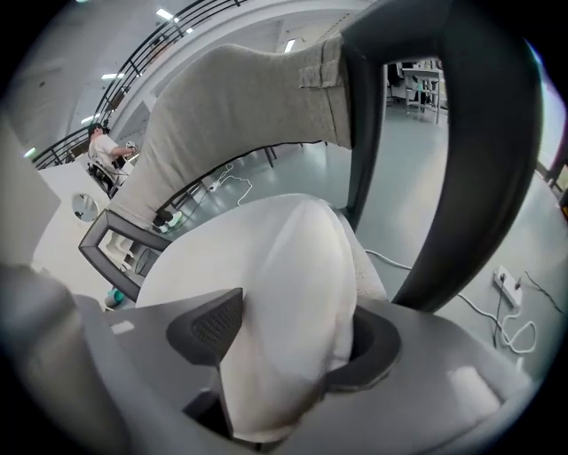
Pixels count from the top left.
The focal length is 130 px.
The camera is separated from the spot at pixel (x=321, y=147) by 128.3 centimeters.
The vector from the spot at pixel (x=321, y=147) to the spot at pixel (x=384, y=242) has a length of 118.9 centimeters.
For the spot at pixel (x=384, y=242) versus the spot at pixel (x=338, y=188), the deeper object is the spot at pixel (x=338, y=188).
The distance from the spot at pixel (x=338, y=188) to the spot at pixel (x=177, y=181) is 85.6 centimeters.
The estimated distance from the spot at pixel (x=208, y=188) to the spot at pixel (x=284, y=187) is 131.1 centimeters.
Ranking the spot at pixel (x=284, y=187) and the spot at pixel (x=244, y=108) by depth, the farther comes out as the spot at pixel (x=284, y=187).
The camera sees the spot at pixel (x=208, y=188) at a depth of 175.8 centimeters.
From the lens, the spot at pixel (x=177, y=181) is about 28.1 centimeters away.
